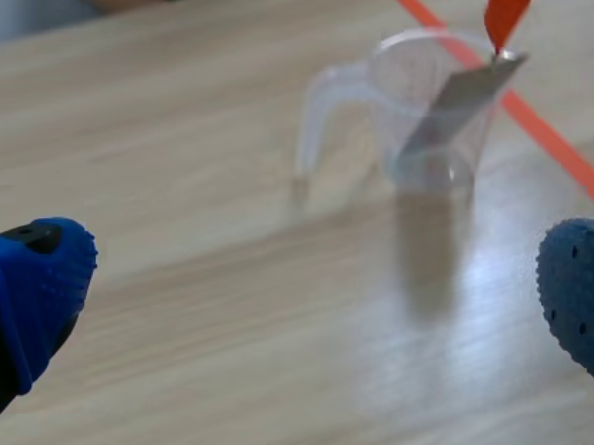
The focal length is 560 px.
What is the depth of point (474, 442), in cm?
28.8
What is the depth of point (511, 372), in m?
0.311
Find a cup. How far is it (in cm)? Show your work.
Position in the image: (407, 69)
Opposite edges: (393, 181), (415, 30)
Size in pixels = sqrt((415 - 393)^2 + (181 - 30)^2) = 153 px
Physical size: about 10.6 cm
Distance = focal length * physical size / size in pixels = 560 * 10.6 / 153 = 38.8 cm
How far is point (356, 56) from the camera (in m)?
0.532
